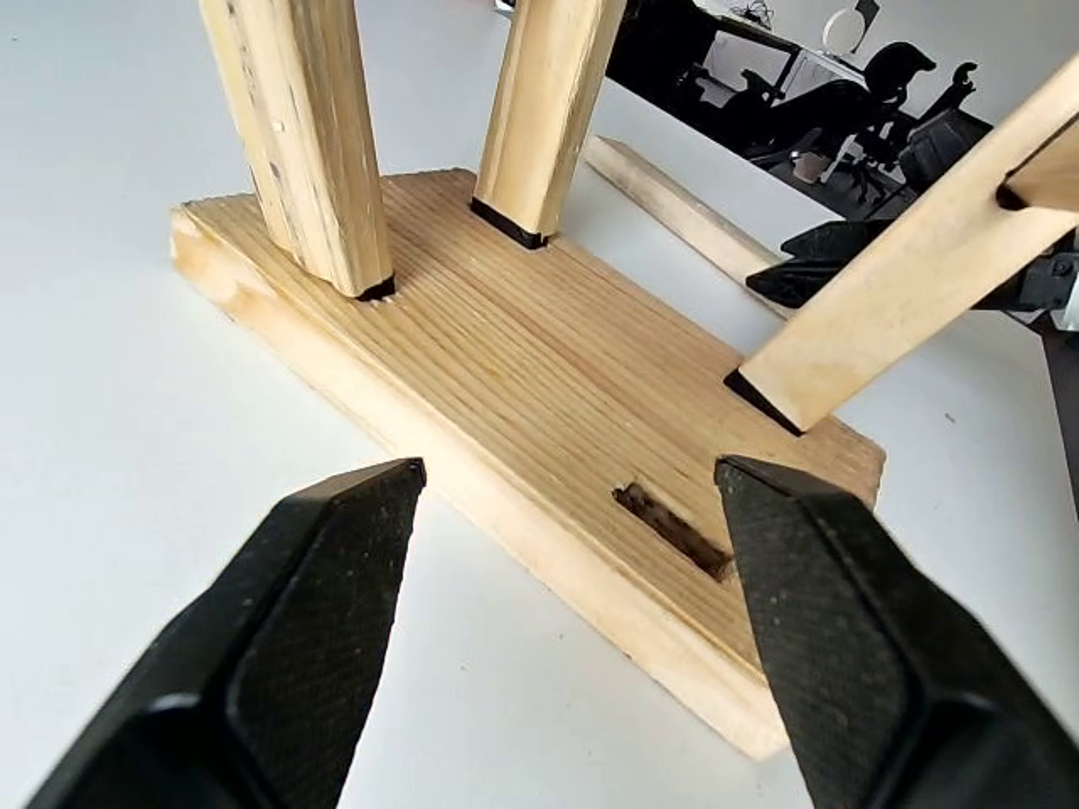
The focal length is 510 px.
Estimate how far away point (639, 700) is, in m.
0.14
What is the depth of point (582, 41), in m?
0.20
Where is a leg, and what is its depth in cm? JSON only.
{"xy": [560, 37], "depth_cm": 20.1}
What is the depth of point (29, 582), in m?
0.11
